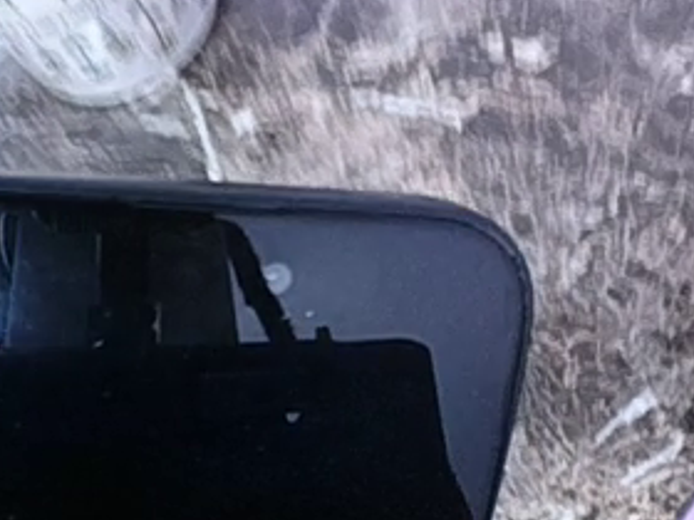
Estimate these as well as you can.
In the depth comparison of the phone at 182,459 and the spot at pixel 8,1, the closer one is the phone at 182,459.
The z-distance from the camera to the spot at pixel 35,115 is 13 inches.
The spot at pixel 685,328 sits 10 inches from the camera.
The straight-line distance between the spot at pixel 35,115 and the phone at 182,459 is 11 inches.
